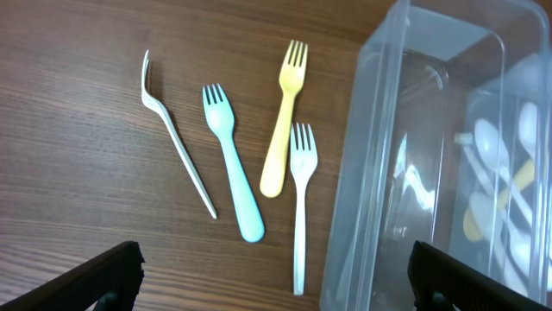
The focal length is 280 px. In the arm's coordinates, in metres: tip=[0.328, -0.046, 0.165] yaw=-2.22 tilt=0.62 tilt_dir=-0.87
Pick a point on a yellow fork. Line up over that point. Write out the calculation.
Yellow fork: at (291, 72)
Going straight down, the gripper lands at: (246, 218)
Offset right in the image ≈ 0.042 m
Offset up in the image ≈ 0.146 m
Image right, in the arm's axes = (cos(yaw), sin(yaw)) = (cos(-2.22), sin(-2.22)) = (-0.605, -0.797)
Image up, in the arm's axes = (-sin(yaw), cos(yaw)) = (0.797, -0.605)
Move = offset right × image right + offset up × image up = 0.042 × (-0.605, -0.797) + 0.146 × (0.797, -0.605) = (0.091, -0.122) m
New position = tip + move = (0.328, -0.046) + (0.091, -0.122) = (0.419, -0.168) m
Length of the move = √(0.091² + (-0.122)²) = 0.152 m
Lined up already (within 0.02 m)? 0.152 ≥ 0.02, so no
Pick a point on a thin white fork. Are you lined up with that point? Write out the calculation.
Thin white fork: at (150, 102)
Going straight down, the gripper lands at: (246, 218)
Offset right in the image ≈ -0.093 m
Offset up in the image ≈ 0.105 m
Image right, in the arm's axes = (cos(yaw), sin(yaw)) = (cos(-2.22), sin(-2.22)) = (-0.605, -0.797)
Image up, in the arm's axes = (-sin(yaw), cos(yaw)) = (0.797, -0.605)
Move = offset right × image right + offset up × image up = -0.093 × (-0.605, -0.797) + 0.105 × (0.797, -0.605) = (0.140, 0.011) m
New position = tip + move = (0.328, -0.046) + (0.140, 0.011) = (0.468, -0.035) m
Length of the move = √(0.140² + 0.011²) = 0.140 m
Lined up (within 0.02 m)? 0.140 ≥ 0.02, so no
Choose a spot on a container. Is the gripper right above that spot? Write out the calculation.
Container: at (453, 73)
Going straight down, the gripper lands at: (246, 218)
Offset right in the image ≈ 0.233 m
Offset up in the image ≈ 0.163 m
Image right, in the arm's axes = (cos(yaw), sin(yaw)) = (cos(-2.22), sin(-2.22)) = (-0.605, -0.797)
Image up, in the arm's axes = (-sin(yaw), cos(yaw)) = (0.797, -0.605)
Move = offset right × image right + offset up × image up = 0.233 × (-0.605, -0.797) + 0.163 × (0.797, -0.605) = (-0.011, -0.284) m
New position = tip + move = (0.328, -0.046) + (-0.011, -0.284) = (0.317, -0.330) m
Length of the move = √((-0.011)² + (-0.284)²) = 0.284 m
Lined up (within 0.02 m)? 0.284 ≥ 0.02, so no
